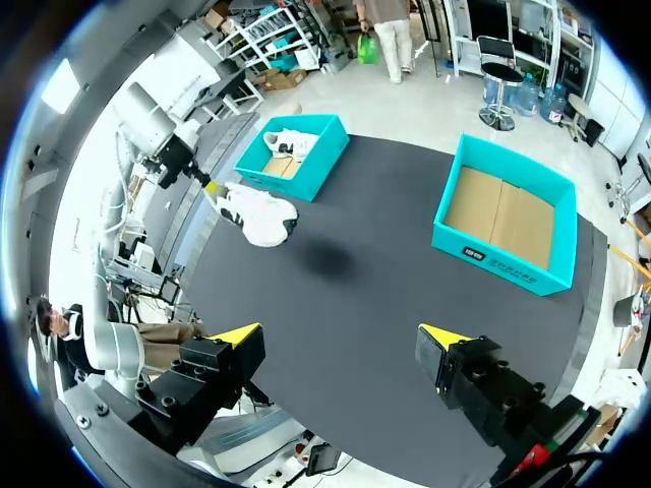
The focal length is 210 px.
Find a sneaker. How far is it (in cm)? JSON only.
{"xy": [259, 216], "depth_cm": 39.1}
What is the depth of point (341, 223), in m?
0.65
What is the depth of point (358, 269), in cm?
59.0
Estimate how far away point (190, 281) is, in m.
0.88
